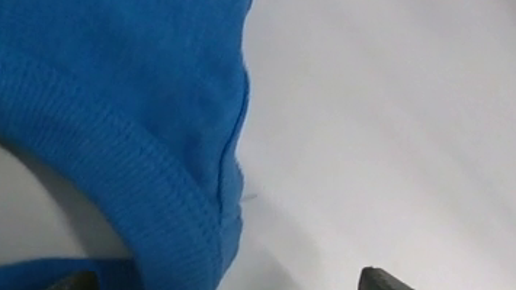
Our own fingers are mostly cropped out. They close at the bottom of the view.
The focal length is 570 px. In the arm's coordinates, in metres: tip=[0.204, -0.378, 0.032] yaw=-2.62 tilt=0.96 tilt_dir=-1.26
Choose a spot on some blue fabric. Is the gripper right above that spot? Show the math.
Blue fabric: pixel (51, 10)
Where the gripper would land: (224, 284)
Gap right in the image ≈ -0.044 m
Gap up in the image ≈ 0.066 m
Image right, in the arm's axes = (cos(yaw), sin(yaw)) = (cos(-2.62), sin(-2.62)) = (-0.867, -0.498)
Image up, in the arm's axes = (-sin(yaw), cos(yaw)) = (0.498, -0.867)
Move = gap right * image right + gap up * image up = -0.044 * (-0.867, -0.498) + 0.066 * (0.498, -0.867) = (0.071, -0.035) m
Goal = tip + move = (0.204, -0.378) + (0.071, -0.035) = (0.275, -0.413) m
Distance to move = sqrt(0.071^2 + (-0.035)^2) = 0.079 m
Lined up (within 0.02 m)? 0.079 >= 0.02, so no
